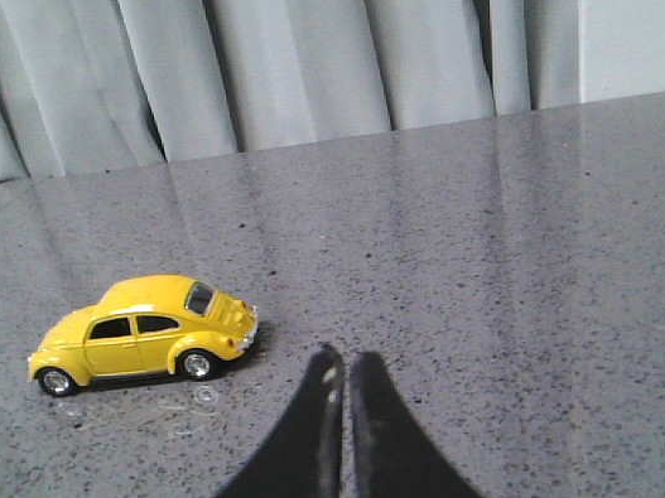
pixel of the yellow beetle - <144, 329>
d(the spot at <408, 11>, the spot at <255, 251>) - 32.2 centimetres
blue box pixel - No blue box in view
